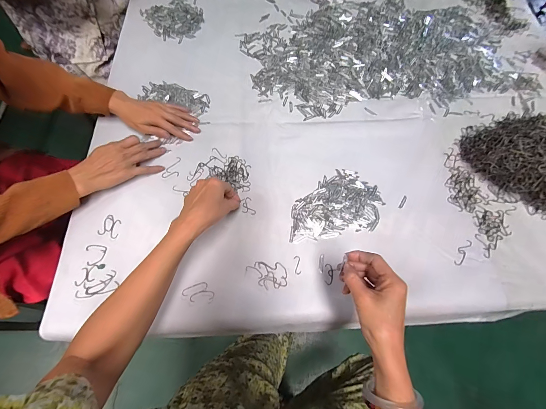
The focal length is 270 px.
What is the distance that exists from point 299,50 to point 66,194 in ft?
2.054

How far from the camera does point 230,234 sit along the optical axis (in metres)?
0.505

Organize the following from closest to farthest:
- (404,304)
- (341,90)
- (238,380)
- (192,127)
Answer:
(404,304)
(238,380)
(192,127)
(341,90)

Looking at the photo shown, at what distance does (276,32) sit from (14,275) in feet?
2.824

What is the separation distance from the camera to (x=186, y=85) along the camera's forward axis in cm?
66.6

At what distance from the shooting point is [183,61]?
2.326ft

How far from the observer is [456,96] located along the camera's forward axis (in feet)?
2.198

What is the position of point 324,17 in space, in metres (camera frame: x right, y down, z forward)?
(0.151, -0.547, 0.787)

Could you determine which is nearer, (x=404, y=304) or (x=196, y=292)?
(x=404, y=304)

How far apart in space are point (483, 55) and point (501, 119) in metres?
0.218

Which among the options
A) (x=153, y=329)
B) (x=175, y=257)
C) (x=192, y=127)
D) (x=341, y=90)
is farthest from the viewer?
(x=341, y=90)

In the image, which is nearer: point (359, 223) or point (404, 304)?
point (404, 304)

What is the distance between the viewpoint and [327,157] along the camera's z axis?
58.8 cm

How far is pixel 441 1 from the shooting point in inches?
33.27

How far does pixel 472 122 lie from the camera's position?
2.094 ft

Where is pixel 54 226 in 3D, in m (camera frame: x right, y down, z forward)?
(-0.485, 0.048, 0.597)

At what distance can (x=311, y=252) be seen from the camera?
0.496 metres

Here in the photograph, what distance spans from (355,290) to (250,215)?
0.257m

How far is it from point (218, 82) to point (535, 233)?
75.5 cm

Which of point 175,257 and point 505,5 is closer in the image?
point 175,257

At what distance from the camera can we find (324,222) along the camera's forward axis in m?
0.512

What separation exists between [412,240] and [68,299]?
2.021 ft

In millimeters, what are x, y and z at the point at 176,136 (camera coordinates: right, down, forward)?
(-213, -149, 591)
